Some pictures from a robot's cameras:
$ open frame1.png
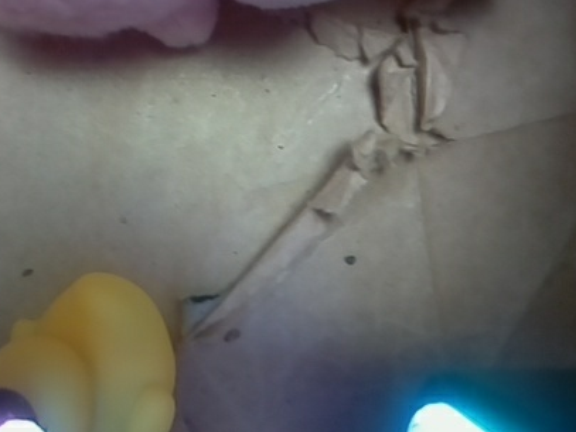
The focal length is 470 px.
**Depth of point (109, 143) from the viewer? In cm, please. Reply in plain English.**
Somewhere near 8.0 cm.

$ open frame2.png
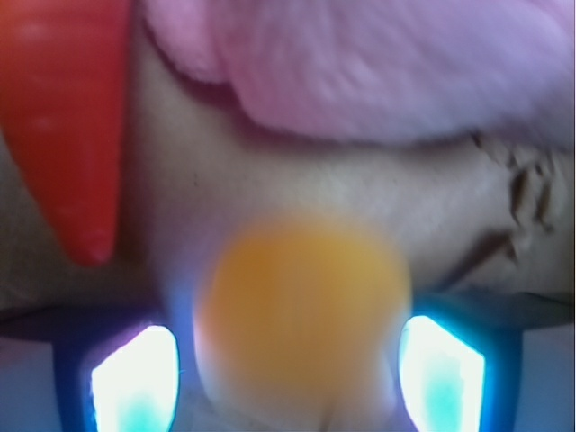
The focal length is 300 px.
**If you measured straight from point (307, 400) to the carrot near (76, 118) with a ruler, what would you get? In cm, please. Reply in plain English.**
Looks like 7.5 cm.

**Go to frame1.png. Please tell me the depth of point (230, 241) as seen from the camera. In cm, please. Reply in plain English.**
8.7 cm.

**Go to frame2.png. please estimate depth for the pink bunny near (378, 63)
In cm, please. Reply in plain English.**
Roughly 2.7 cm.

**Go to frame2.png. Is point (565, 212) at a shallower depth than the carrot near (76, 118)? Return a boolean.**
false

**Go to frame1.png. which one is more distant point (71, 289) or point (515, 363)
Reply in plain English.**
It would be point (515, 363).

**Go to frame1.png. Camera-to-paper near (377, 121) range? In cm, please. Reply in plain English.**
I'd say 9.1 cm.

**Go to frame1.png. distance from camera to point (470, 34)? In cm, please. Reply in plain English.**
That's 9.2 cm.

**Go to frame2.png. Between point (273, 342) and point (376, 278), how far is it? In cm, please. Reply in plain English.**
Just about 2.7 cm.

